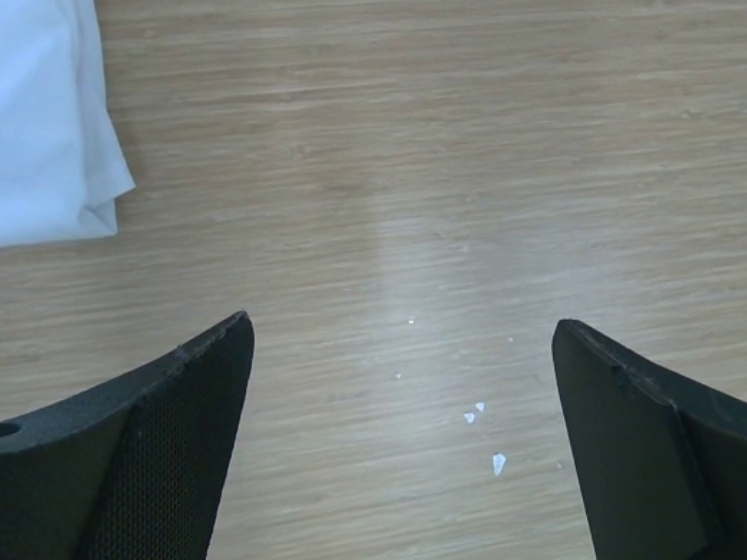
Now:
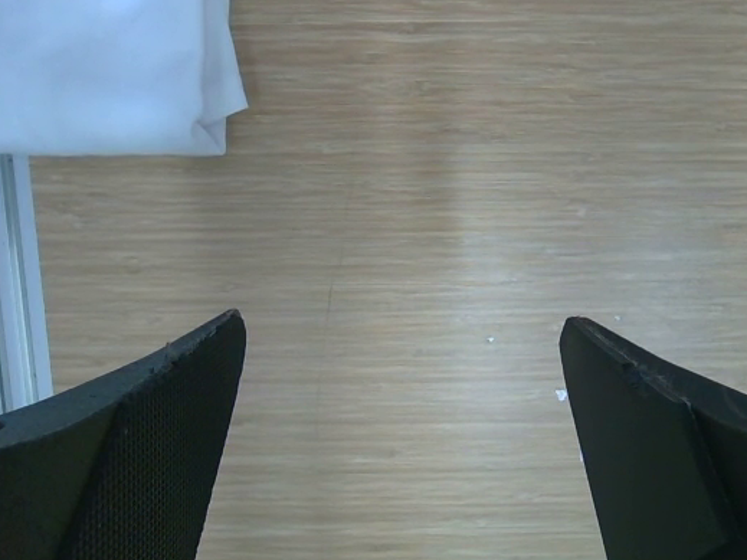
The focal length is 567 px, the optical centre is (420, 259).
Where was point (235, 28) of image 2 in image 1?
[113, 111]
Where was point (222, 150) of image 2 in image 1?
[113, 230]
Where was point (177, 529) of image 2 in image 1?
on the gripper
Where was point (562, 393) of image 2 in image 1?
[470, 416]
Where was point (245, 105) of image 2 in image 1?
[132, 185]
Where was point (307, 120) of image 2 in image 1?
[196, 191]
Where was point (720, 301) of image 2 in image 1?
[597, 312]
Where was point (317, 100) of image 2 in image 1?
[204, 171]
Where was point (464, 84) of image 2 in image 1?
[343, 143]
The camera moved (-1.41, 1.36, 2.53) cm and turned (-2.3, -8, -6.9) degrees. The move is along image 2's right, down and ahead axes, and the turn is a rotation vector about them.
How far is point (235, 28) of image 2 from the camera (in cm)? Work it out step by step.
Same point in image 1: (113, 111)
Lens distortion: small
Corrected for the turn = (113, 111) rotated by (2.3, 8, 6.9) degrees = (225, 66)
Parallax in y = 66 - 28 = 38 px
Pixels from centre = 66 - 259 = -193 px
Depth = (focal length * move down - pixels from centre * move ahead) / parallax = (567 * 1.36 - (-193) * 2.53) / 38 = (771.12 - (-488.29)) / 38 = 1259.41 / 38 = 33.1 cm
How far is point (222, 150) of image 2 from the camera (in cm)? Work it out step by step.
Same point in image 1: (113, 230)
Lens distortion: small
Corrected for the turn = (113, 230) rotated by (2.3, 8, 6.9) degrees = (214, 180)
Parallax in y = 180 - 150 = 30 px
Pixels from centre = 180 - 259 = -79 px
Depth = (focal length * move down - pixels from centre * move ahead) / parallax = (567 * 1.36 - (-79) * 2.53) / 30 = (771.12 - (-199.87)) / 30 = 970.99 / 30 = 32.4 cm
